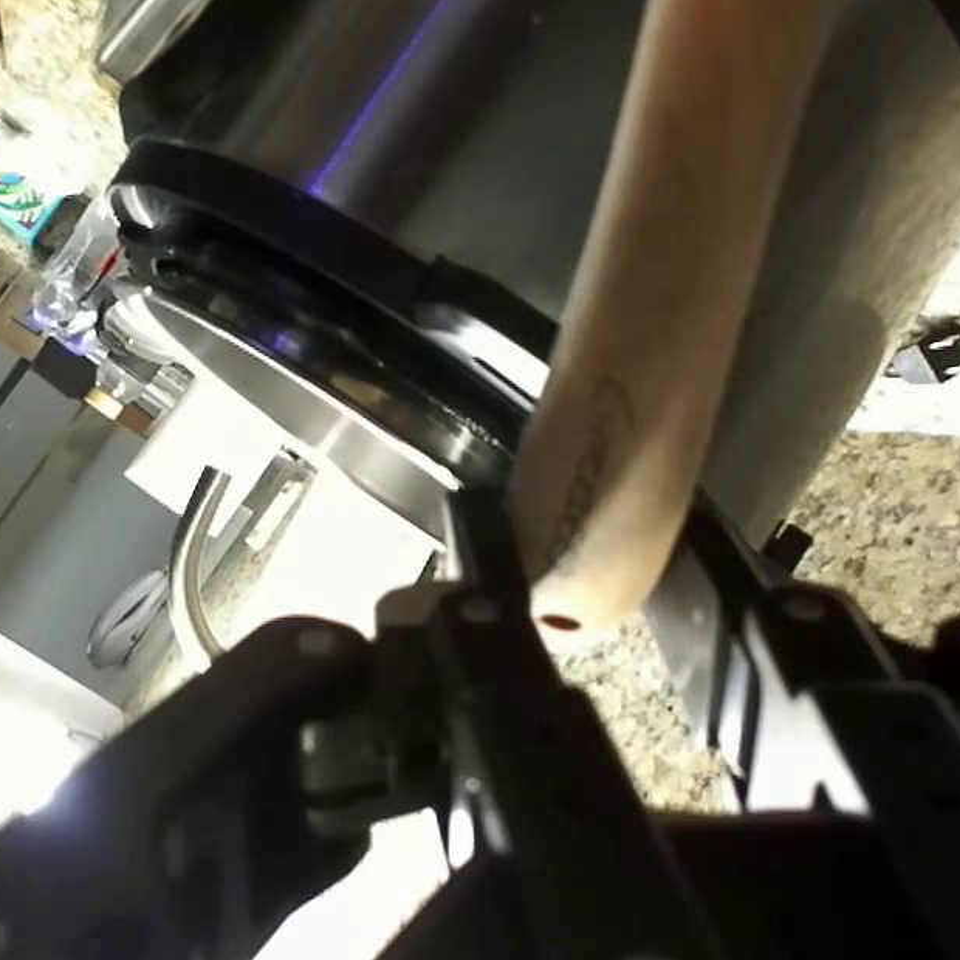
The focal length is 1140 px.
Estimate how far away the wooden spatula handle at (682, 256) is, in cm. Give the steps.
Real size ~ 2.1 cm
Opposite edges: (590, 229), (753, 277)
Apparent size = sqrt((753 - 590)**2 + (277 - 229)**2) = 170 px
Distance from the camera = focal length * real size / apparent size = 1140 * 2.1 / 170 = 14.1 cm
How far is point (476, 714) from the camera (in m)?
0.102
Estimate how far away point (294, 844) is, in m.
0.120
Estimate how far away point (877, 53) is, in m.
0.288
